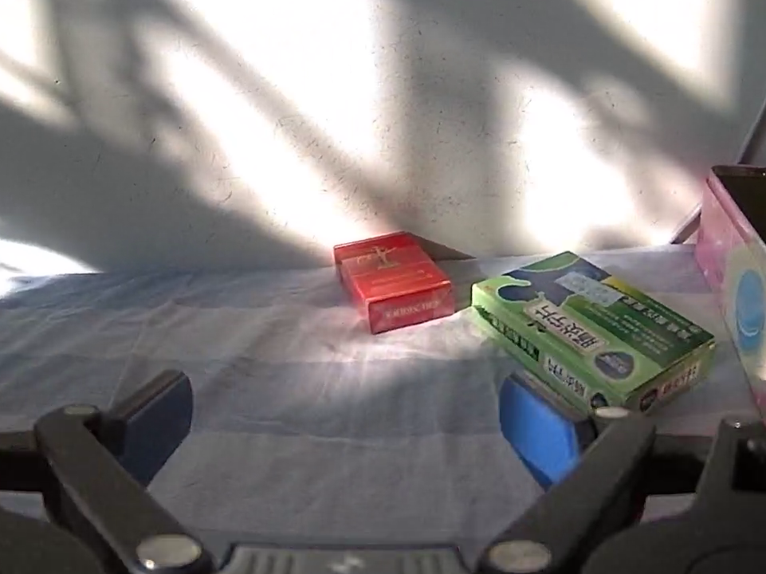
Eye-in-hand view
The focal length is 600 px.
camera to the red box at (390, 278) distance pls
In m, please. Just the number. 0.371
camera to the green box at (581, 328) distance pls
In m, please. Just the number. 0.289
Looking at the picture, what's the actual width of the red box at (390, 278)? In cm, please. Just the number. 5.9
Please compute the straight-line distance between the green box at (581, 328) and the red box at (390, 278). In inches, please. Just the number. 5.0
